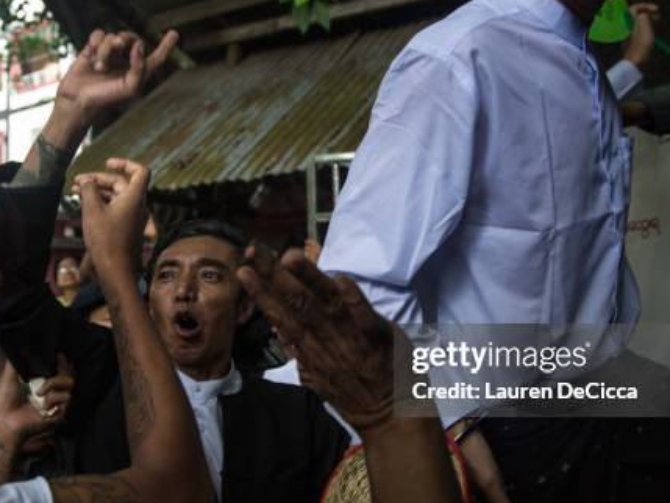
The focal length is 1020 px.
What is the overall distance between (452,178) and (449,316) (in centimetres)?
28

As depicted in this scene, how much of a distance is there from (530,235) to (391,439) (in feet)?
2.38

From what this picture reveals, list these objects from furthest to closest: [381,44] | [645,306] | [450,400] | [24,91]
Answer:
1. [24,91]
2. [381,44]
3. [645,306]
4. [450,400]

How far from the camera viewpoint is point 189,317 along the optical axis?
3.04 m

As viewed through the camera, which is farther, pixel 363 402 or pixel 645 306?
pixel 645 306

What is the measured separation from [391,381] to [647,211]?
10.1 ft

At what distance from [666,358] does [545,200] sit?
1439 mm

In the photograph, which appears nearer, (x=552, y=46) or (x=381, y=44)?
(x=552, y=46)

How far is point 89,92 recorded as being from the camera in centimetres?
215

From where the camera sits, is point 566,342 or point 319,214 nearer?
point 566,342

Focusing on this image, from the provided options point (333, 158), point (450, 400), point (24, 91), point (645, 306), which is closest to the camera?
point (450, 400)

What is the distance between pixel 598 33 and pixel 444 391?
1.62 metres

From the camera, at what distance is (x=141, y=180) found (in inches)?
75.2

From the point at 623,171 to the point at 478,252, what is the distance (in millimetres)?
444

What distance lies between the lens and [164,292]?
3107 mm

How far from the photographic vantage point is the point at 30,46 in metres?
11.4

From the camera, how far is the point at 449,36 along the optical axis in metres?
2.05

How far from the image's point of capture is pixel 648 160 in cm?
426

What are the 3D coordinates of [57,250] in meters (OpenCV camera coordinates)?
(-3.59, -0.01, 13.07)

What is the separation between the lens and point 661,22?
14.3 feet

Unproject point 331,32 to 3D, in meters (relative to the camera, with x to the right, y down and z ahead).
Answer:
(-0.02, -1.52, 7.06)

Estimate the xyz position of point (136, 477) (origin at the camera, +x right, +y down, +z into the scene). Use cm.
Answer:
(-32, 37, 164)

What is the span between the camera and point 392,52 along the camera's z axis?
6281mm
